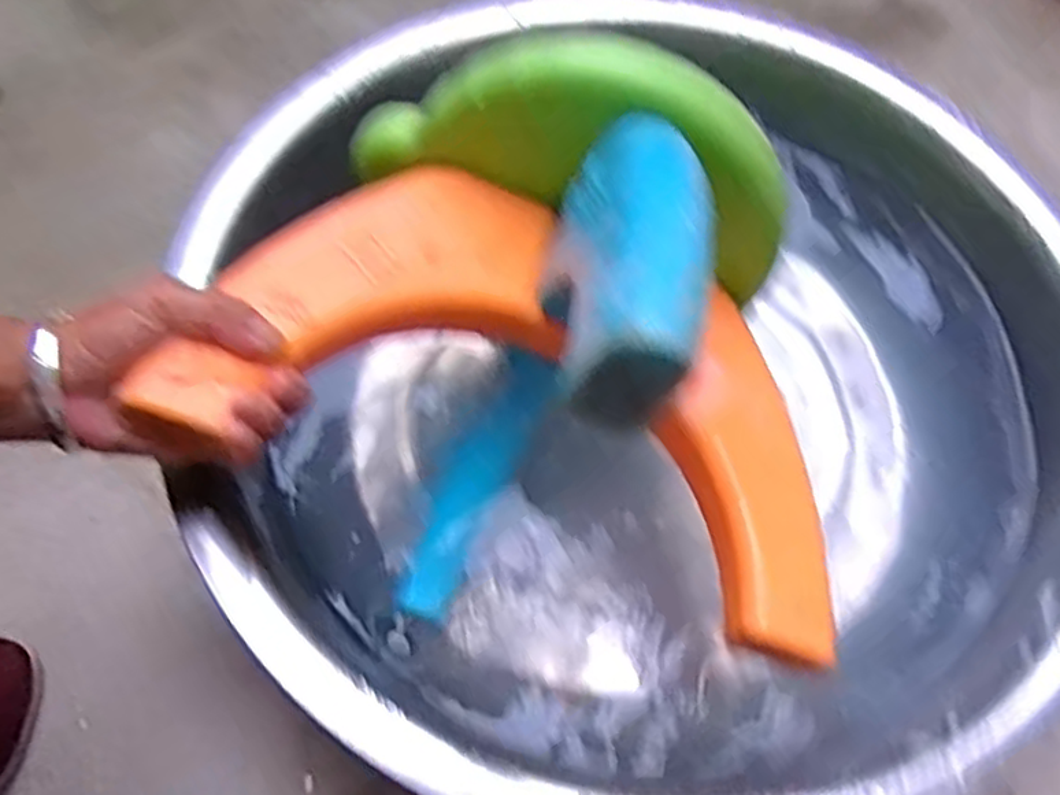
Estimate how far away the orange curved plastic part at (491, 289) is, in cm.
41.0
